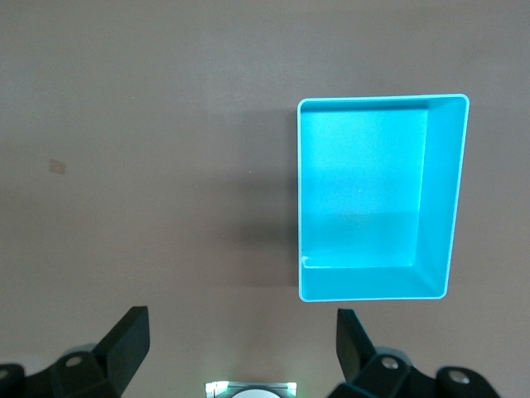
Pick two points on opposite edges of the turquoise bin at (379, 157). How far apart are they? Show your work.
True span ≈ 25.4 cm
Edge pixels: (298, 198), (457, 197)
Span in the image = √((457 − 298)² + (198 − 197)²) = 159 px
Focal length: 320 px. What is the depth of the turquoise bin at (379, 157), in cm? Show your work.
Depth = focal length × true span / span in the image = 320 × 25.4 / 159 = 51.1 cm
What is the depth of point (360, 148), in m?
0.563
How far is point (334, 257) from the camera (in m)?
0.613
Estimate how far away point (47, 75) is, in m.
0.544
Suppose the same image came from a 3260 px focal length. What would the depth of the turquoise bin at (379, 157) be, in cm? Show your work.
Depth = focal length × true span / span in the image = 3260 × 25.4 / 159 = 520.8 cm
